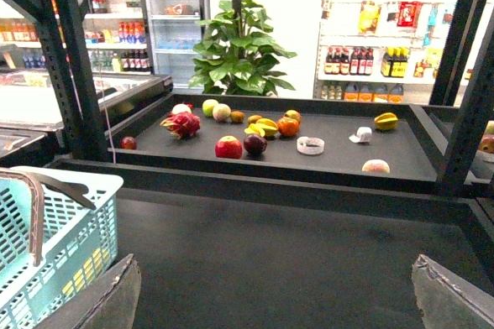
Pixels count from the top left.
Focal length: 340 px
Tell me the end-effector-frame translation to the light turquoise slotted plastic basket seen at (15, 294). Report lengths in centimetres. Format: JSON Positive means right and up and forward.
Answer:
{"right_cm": -28.9, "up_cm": -25.1, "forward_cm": 21.3}
